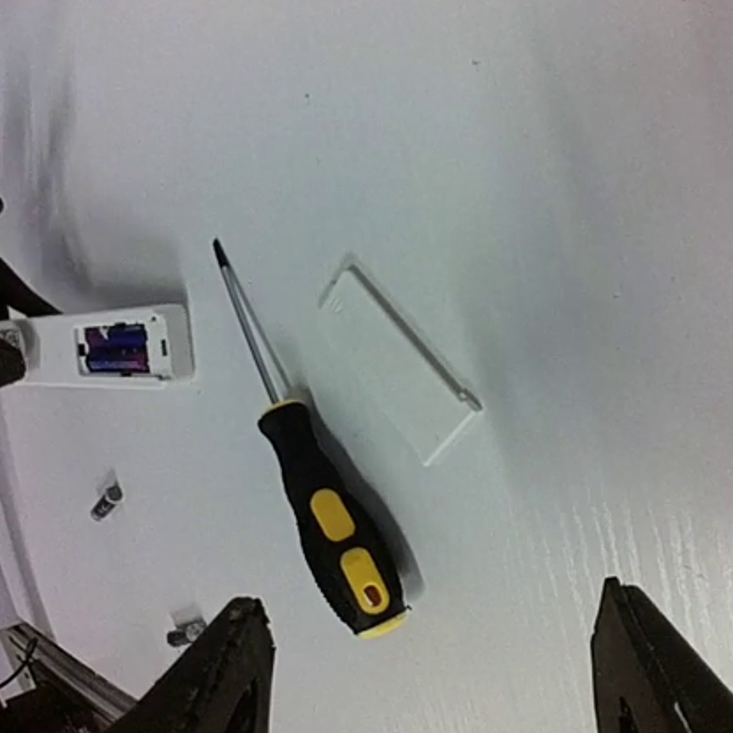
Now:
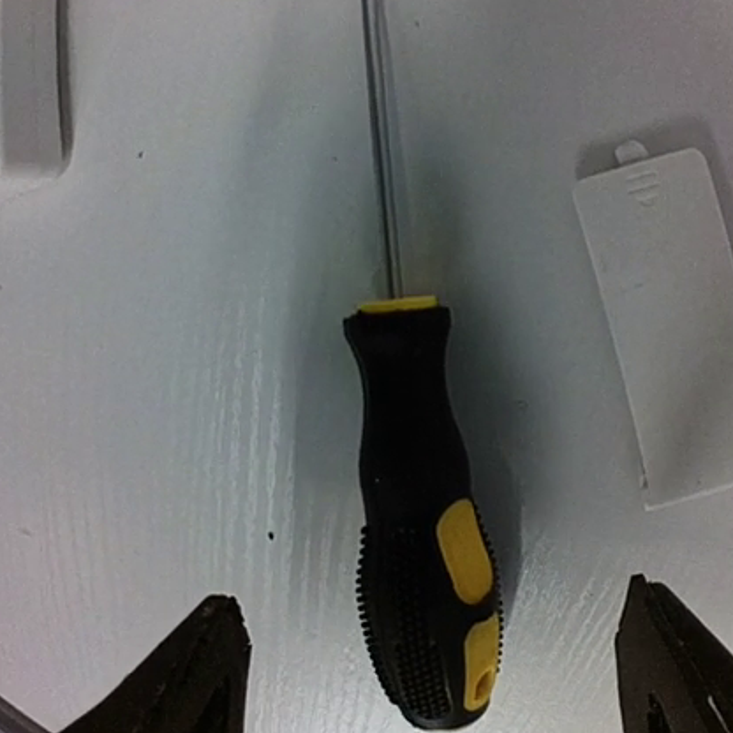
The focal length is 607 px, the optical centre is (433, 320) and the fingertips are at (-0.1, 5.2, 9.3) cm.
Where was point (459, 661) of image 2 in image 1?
[345, 580]
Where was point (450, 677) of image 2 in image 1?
[347, 593]
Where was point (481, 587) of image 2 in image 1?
[346, 531]
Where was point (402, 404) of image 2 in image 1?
[287, 453]
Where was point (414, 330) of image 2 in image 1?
[280, 417]
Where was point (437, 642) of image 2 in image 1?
[333, 574]
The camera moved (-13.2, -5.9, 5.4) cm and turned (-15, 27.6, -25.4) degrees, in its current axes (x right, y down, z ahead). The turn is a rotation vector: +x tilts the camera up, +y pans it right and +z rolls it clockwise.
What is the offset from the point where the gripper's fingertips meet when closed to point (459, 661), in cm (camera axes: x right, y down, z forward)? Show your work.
In image 1: (345, 580)
Lens distortion: significant, but it mostly cancels in the depth
With the camera's turn undone = (345, 580) rotated by (15, -27.6, 25.4) degrees = (-73, 306)
Disparity in x = -73 - 459 = -532 px
Pixels from centre = -73 - 433 = -506 px
Depth = (focal length · move right - pixels from centre · move ahead) / disparity = (607 · (-13.2) - (-506) · 5.4) / (-532) = (-8012.4 - (-2732.4)) / (-532) = -5280 / (-532) = 9.9 cm
Right of the camera ≈ 0.5 cm
Down from the camera ≈ 6.3 cm
From the fingertips = (right, down, depth) - fingertips = (0.5, 6.3, 9.9) - (-0.1, 5.2, 9.3) = (0.6, 1.1, 0.6) cm
If I closed now, would that point be between the fingertips? maybe
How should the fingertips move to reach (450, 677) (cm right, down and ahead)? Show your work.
In image 1: (347, 593)
Lens distortion: significant, but it mostly cancels in the depth
With the camera's turn undone = (347, 593) rotated by (15, -27.6, 25.4) degrees = (-76, 320)
Disparity in x = -76 - 450 = -526 px
Pixels from centre = -76 - 433 = -509 px
Depth = (focal length · move right - pixels from centre · move ahead) / disparity = (607 · (-13.2) - (-509) · 5.4) / (-526) = (-8012.4 - (-2748.6)) / (-526) = -5263.8 / (-526) = 10.0 cm
Right of the camera ≈ 0.3 cm
Down from the camera ≈ 6.7 cm
From the fingertips = (right, down, depth) - fingertips = (0.3, 6.7, 10.0) - (-0.1, 5.2, 9.3) = (0.4, 1.5, 0.7) cm
If I closed now, would that point be between the fingertips? maybe
